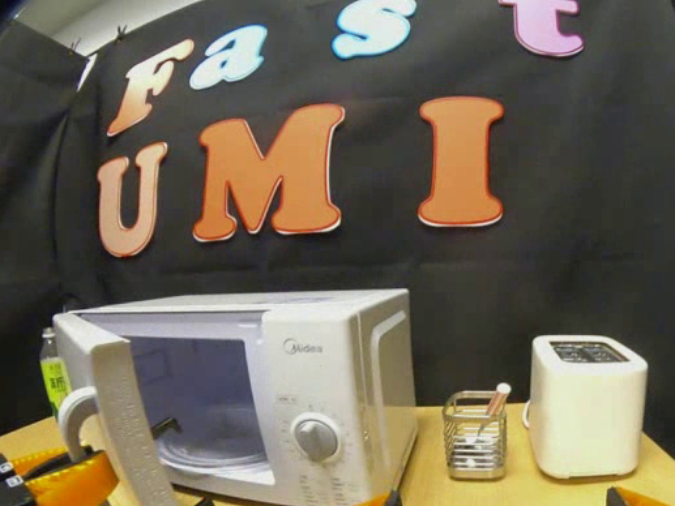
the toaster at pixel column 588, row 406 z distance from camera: 331 mm
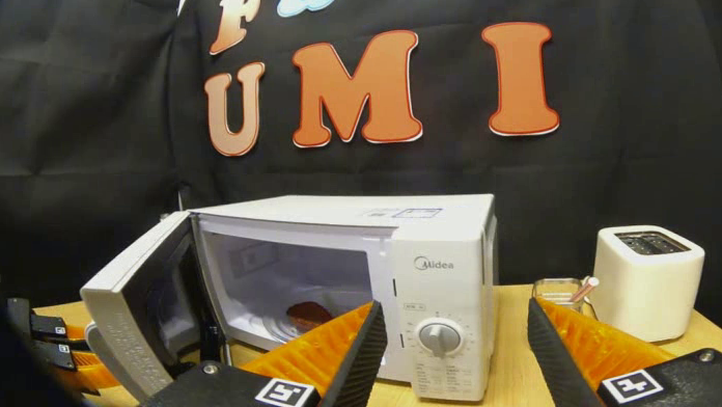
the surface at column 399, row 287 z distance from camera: 283 mm
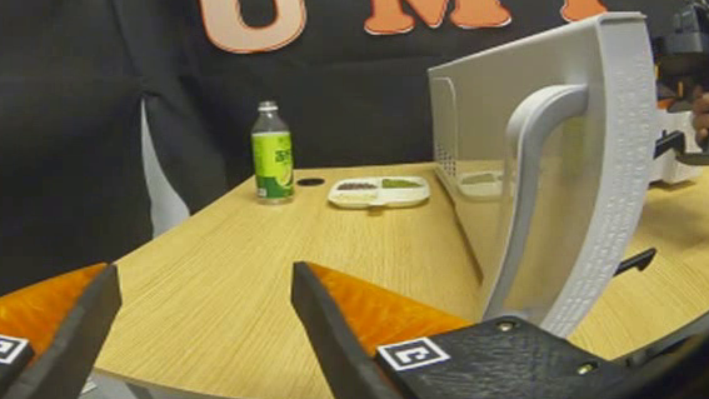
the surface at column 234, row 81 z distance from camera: 934 mm
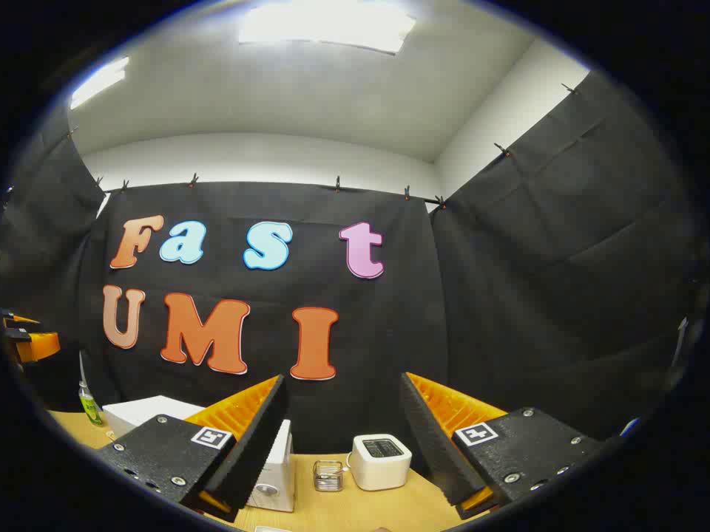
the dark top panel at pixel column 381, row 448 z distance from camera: 447 mm
